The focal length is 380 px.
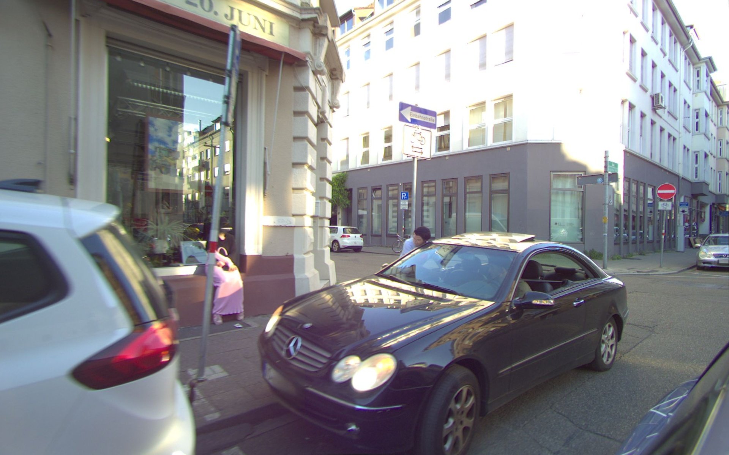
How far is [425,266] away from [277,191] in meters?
2.83

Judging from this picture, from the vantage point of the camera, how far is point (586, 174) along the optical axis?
1446 centimetres

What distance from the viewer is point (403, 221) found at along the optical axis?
2280 centimetres

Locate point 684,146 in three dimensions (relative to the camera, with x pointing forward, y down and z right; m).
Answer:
(26.62, -5.20, 22.96)

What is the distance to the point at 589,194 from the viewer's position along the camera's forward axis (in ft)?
55.4

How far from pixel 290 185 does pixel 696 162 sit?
36.9 m

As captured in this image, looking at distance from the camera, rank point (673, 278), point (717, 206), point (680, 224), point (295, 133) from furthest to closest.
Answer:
1. point (717, 206)
2. point (680, 224)
3. point (673, 278)
4. point (295, 133)

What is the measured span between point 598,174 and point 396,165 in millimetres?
11551

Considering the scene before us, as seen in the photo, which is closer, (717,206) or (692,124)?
(692,124)

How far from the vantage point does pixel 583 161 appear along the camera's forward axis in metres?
16.9

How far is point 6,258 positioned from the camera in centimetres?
132

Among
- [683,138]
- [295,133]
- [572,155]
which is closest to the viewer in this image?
[295,133]

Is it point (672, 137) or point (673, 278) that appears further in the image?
point (672, 137)

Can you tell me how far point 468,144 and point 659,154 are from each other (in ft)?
40.1

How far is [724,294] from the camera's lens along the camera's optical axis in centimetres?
795

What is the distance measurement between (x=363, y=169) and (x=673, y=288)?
1910cm

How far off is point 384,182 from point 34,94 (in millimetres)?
20745

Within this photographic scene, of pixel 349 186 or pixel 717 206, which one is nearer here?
pixel 349 186

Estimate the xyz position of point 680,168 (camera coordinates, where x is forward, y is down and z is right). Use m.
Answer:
(26.12, -3.66, 22.26)

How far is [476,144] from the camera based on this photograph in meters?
19.4

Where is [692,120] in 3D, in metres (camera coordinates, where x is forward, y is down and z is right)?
(29.34, -7.71, 25.93)

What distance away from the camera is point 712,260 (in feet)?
46.8

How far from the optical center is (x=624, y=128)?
18.5 metres
